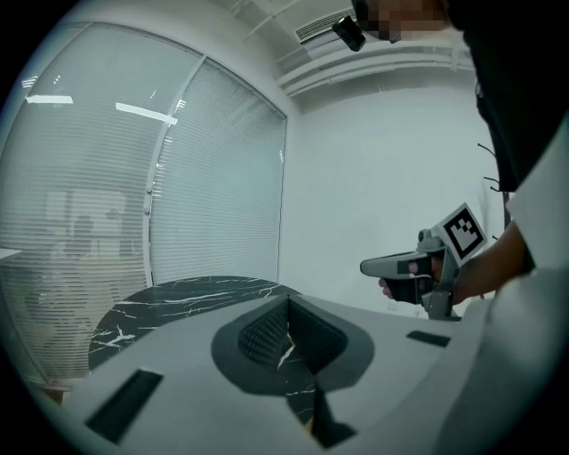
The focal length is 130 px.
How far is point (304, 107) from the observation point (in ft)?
4.877

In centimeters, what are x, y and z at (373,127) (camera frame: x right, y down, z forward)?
(89.8, -101.0, 101.6)

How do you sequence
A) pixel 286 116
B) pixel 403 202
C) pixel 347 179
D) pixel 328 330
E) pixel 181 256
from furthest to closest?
pixel 286 116, pixel 347 179, pixel 403 202, pixel 181 256, pixel 328 330

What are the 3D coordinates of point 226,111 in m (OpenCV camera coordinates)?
(-0.456, -0.907, 0.803)

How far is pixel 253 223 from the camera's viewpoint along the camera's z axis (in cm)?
110.1

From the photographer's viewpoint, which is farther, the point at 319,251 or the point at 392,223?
the point at 319,251

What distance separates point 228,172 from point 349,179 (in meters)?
1.044

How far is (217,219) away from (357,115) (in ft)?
5.688

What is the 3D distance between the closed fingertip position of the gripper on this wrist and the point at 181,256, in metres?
0.837

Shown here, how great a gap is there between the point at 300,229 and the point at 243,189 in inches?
27.24

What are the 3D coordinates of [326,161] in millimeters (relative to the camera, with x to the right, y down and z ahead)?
(437, -690, 1278)

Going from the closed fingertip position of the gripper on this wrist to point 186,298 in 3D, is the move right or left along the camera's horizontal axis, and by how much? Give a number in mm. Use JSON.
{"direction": "left", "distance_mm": 418}

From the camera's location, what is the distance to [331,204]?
1222mm

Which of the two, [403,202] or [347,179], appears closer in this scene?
[403,202]

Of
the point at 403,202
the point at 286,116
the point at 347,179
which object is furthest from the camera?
the point at 286,116

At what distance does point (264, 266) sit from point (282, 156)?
1142 millimetres

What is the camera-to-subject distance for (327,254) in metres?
1.193

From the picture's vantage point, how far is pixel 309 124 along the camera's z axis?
4.676ft

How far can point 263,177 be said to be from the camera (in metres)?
1.162

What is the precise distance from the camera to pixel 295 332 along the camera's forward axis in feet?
0.293

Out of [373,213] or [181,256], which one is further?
[373,213]

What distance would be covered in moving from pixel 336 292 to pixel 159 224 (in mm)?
1407

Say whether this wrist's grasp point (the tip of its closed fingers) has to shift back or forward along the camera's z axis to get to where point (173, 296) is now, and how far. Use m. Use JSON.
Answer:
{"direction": "forward", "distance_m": 0.324}

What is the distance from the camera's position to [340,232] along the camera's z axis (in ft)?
3.783

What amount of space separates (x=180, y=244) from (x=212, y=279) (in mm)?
274

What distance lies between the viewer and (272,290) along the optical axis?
63.1cm

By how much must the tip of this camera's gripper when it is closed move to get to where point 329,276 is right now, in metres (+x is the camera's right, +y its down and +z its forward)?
(0.403, 0.403, 1.049)
